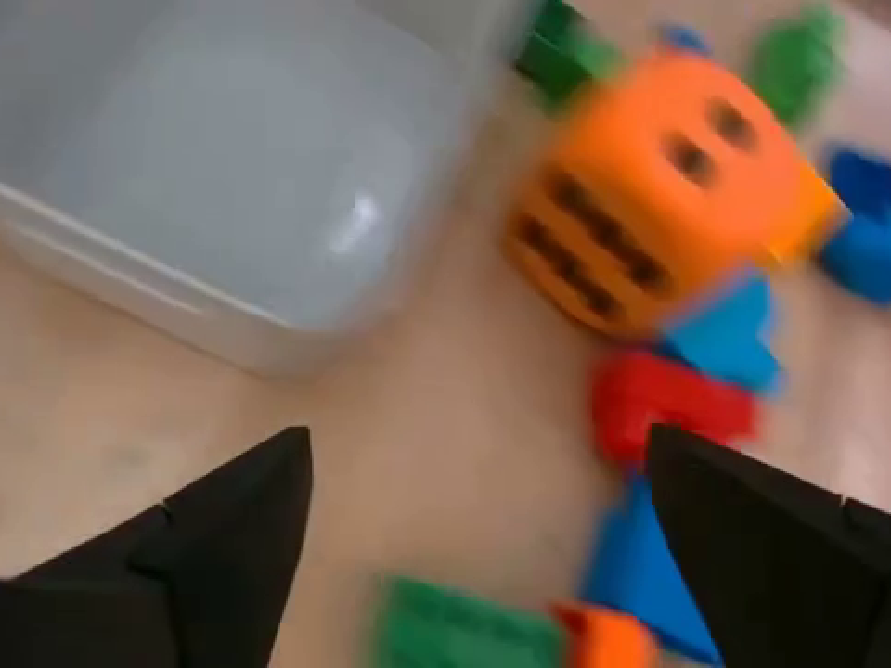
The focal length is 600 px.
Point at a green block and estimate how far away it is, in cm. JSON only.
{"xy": [444, 629], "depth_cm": 20.2}
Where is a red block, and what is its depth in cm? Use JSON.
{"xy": [646, 390], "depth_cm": 23.2}
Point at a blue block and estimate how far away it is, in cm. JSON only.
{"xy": [633, 585], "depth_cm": 21.2}
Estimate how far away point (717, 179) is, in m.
0.20
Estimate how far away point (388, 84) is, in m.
0.27
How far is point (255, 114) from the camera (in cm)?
25.2
